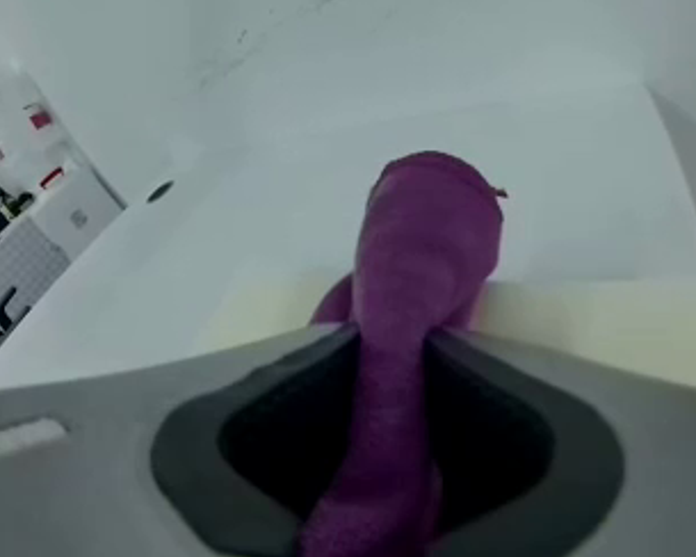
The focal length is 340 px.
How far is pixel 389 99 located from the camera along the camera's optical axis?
372 mm

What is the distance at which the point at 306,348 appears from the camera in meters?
0.102

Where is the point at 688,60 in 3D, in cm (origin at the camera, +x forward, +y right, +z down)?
(18.4, 31.4, -17.2)

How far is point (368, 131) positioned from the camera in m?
0.402

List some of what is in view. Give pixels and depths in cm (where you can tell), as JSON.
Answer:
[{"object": "cloth", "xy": [414, 268], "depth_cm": 11.3}, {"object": "board", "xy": [630, 325]}]

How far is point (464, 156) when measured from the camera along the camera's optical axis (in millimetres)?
292

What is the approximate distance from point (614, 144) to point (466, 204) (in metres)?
0.204

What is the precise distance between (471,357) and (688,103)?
14.39 inches

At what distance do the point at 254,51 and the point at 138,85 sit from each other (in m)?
0.379

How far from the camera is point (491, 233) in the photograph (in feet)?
0.398

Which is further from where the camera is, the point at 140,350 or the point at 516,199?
the point at 140,350

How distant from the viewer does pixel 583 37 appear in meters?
0.218

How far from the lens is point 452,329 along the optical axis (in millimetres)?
110

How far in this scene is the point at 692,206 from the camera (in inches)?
6.13

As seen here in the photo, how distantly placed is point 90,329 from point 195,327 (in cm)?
22.6

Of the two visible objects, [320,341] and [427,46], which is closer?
[320,341]

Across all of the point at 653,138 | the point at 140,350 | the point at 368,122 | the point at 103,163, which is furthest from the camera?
the point at 103,163

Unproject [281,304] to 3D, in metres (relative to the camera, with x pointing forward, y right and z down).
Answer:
(0.297, -0.055, 0.023)
